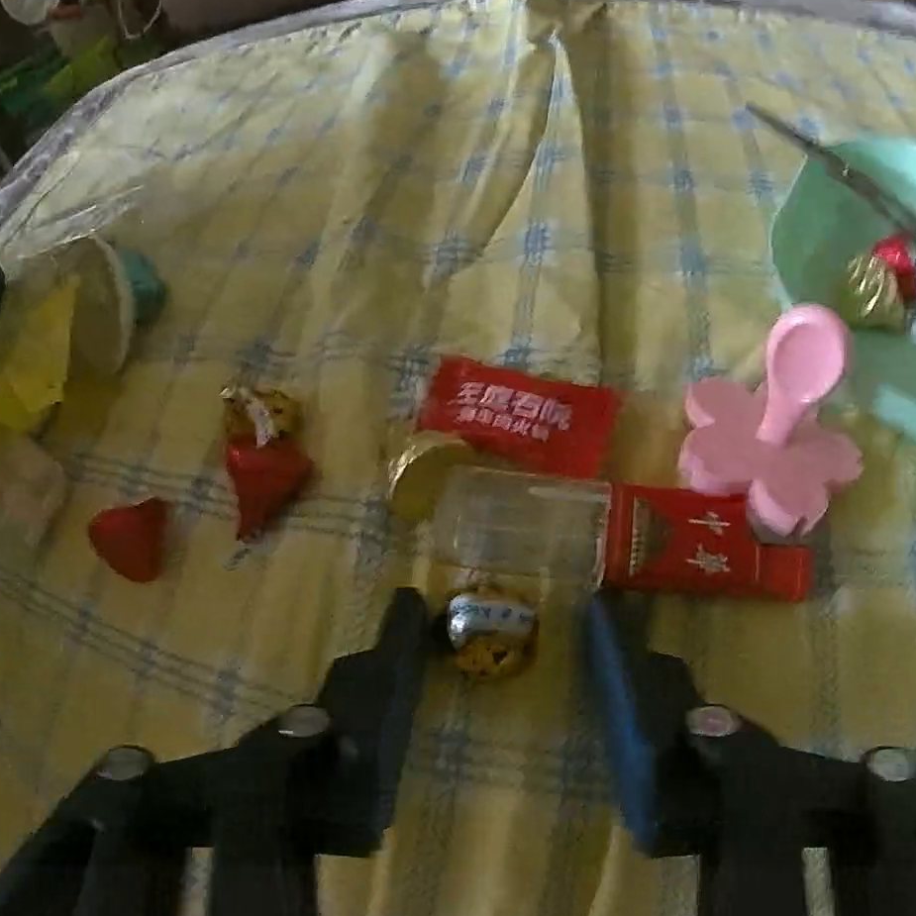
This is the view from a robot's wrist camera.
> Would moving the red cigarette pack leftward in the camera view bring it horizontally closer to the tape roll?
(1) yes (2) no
1
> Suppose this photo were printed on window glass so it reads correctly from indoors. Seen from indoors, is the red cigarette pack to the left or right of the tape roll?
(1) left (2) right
2
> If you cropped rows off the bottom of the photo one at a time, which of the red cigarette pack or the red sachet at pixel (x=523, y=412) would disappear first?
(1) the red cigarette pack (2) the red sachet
1
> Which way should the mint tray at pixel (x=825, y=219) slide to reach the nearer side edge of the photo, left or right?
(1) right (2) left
1
